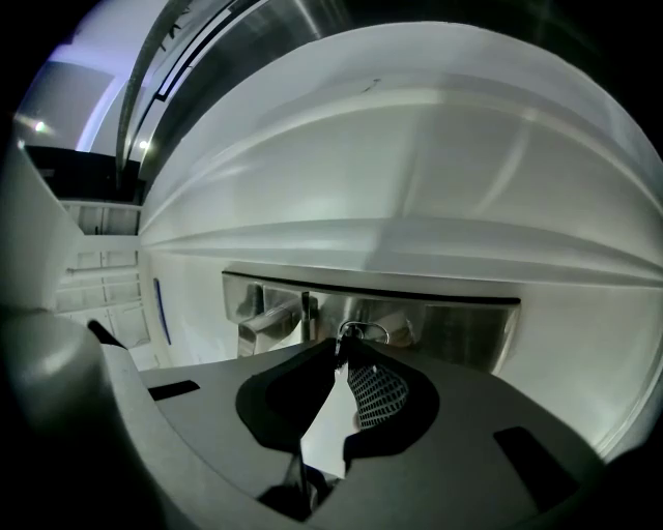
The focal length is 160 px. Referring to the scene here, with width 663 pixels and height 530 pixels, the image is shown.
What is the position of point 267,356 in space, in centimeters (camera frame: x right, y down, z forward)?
(-3.7, 5.1, 7.4)

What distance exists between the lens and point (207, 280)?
0.735 ft

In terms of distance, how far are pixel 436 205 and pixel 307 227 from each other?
0.258 feet

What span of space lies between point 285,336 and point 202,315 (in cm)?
24.9

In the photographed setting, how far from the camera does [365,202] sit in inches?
3.36

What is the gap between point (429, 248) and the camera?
0.08 metres

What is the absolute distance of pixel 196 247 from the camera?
17.4 cm

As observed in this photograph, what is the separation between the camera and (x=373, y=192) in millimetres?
82

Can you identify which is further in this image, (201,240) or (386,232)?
(201,240)

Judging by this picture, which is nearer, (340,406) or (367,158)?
(367,158)

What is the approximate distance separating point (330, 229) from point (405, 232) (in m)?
0.04

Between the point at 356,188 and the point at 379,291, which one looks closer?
the point at 356,188

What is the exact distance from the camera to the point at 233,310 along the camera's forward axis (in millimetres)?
191

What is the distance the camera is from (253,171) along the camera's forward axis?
0.349 feet

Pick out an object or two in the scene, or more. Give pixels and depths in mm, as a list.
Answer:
- key (357, 333): 118 mm
- plate (435, 325): 99 mm

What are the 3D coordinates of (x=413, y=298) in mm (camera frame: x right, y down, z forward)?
(58, 26, 108)

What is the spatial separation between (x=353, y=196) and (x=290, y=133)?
6.8cm

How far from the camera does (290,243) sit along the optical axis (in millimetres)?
109
